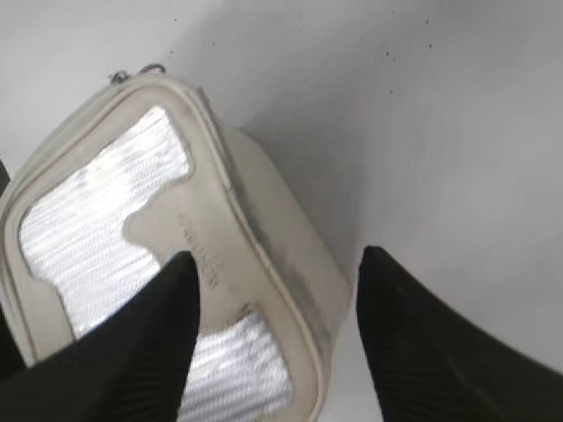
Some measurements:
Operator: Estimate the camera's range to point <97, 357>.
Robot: 7.2 cm
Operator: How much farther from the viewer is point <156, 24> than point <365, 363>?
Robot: 6.9 cm
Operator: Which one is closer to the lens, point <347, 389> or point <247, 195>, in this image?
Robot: point <247, 195>
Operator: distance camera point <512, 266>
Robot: 29.5 cm
